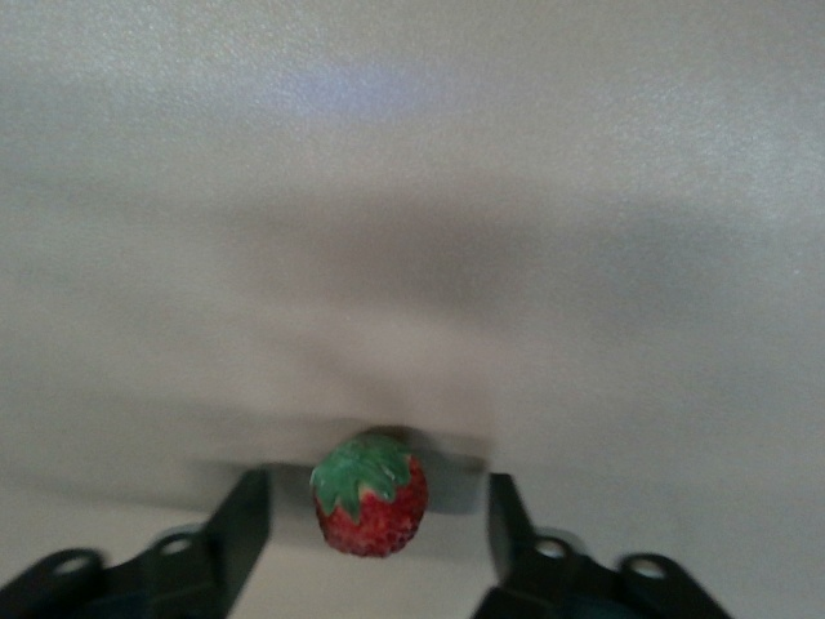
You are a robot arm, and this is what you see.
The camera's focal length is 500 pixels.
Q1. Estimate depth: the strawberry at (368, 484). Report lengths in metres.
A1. Around 0.128 m

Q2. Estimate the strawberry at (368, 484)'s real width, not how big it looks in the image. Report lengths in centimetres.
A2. Around 3.0 cm

